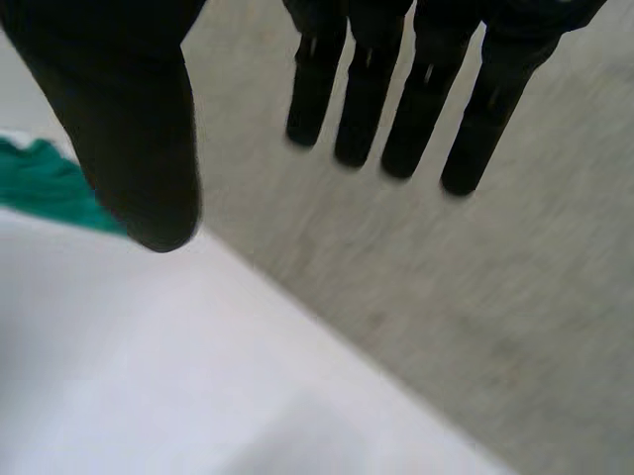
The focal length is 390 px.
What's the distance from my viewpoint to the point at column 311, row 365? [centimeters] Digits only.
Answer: 59.6
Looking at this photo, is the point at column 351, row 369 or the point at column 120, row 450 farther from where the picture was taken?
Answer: point at column 351, row 369
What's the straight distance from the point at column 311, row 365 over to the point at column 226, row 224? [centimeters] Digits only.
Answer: 35.5
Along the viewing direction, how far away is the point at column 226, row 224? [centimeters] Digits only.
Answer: 80.9
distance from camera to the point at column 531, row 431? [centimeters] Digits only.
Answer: 58.4
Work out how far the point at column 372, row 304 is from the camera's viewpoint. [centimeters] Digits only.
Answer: 68.1
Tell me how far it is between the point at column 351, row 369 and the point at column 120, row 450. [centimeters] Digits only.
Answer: 36.4
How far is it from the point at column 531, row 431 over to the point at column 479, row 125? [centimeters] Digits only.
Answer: 63.0
